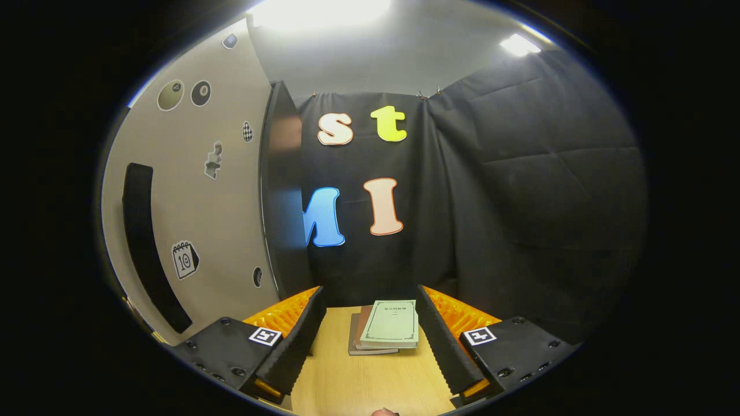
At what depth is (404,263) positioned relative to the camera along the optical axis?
35.53 inches

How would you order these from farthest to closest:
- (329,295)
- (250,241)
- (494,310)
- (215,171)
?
(329,295) > (494,310) > (250,241) > (215,171)

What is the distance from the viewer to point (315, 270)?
86.2 cm

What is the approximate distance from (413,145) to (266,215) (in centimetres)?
83.1

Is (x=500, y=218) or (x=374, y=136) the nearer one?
(x=500, y=218)

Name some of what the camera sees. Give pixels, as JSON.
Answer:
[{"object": "table", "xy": [370, 381]}]

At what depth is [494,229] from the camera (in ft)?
2.206

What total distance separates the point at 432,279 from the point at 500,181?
0.640 meters

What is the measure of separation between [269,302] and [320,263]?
0.567 m

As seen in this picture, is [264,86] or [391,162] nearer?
[264,86]

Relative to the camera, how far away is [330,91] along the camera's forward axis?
89.4 centimetres

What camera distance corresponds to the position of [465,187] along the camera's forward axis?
76.9 centimetres

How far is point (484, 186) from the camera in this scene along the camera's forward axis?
70.4cm

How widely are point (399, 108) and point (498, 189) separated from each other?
2.453 ft

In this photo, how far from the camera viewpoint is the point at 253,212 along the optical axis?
308 millimetres

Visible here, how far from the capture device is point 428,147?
88.7cm

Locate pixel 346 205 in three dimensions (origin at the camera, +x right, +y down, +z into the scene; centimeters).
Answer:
(-12.1, -3.8, 87.7)

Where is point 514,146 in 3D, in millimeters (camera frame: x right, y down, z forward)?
(569, -298, 533)
